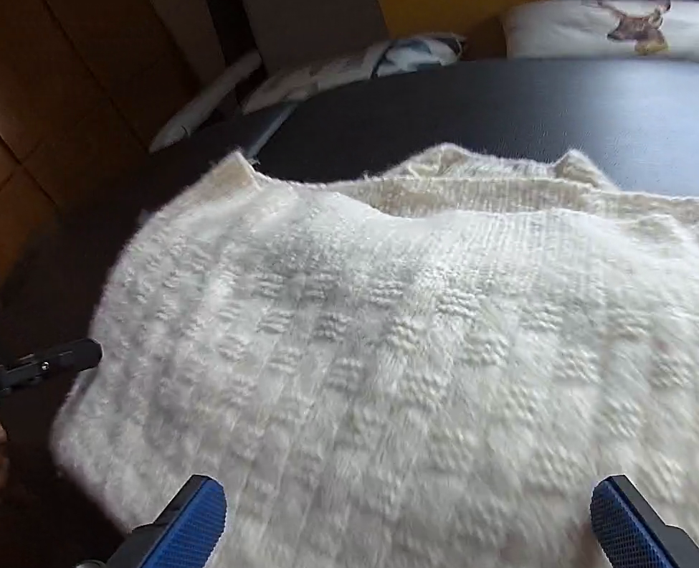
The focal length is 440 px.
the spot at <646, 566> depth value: 64 mm
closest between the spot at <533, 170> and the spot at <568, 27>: the spot at <533, 170>
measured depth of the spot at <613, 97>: 259 mm
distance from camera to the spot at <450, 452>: 123 mm
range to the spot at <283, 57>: 1021 mm
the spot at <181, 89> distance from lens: 1174 mm
